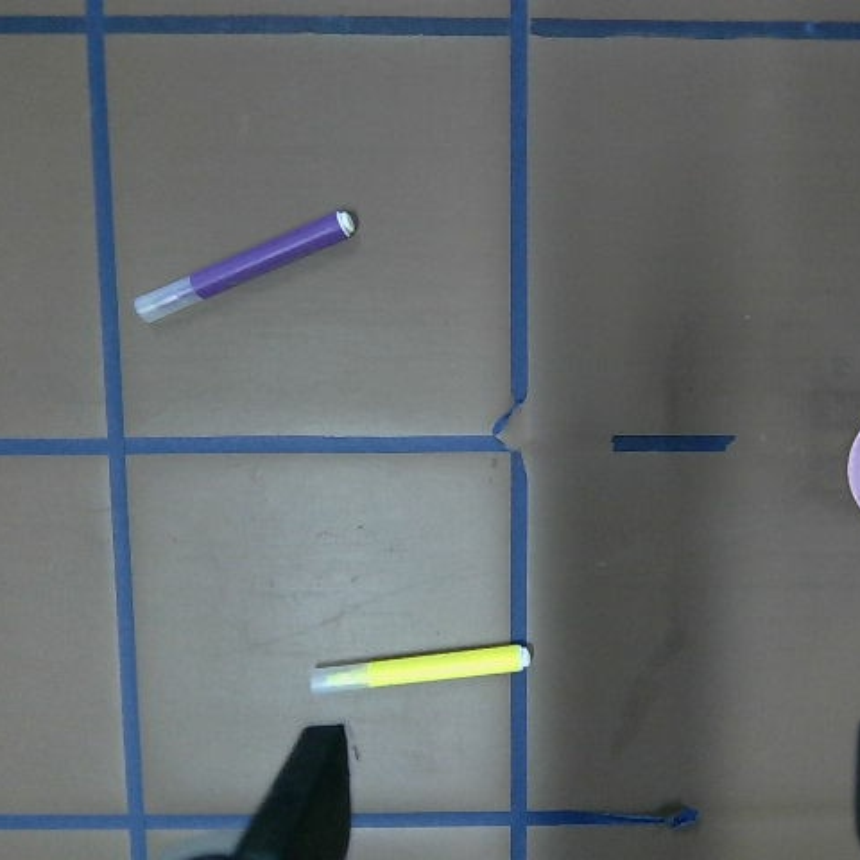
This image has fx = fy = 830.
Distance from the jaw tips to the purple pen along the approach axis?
12.9 inches
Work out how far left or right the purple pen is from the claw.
Left 7.2 inches
